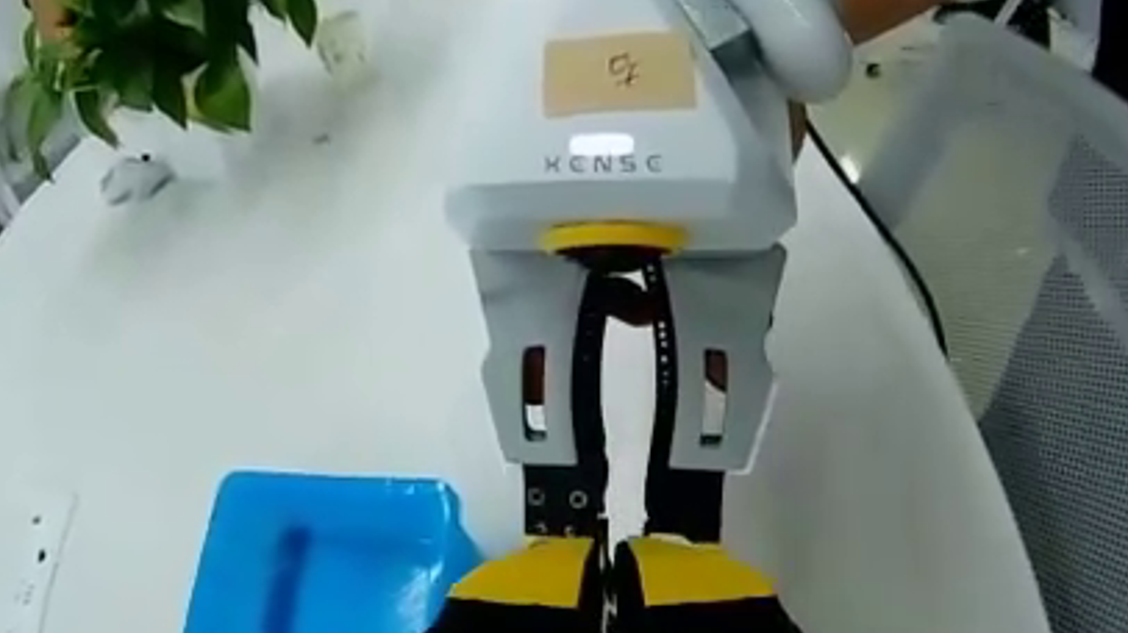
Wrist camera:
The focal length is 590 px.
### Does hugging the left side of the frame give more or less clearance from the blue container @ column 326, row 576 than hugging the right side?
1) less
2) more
1

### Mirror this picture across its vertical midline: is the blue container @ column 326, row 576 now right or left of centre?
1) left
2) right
2

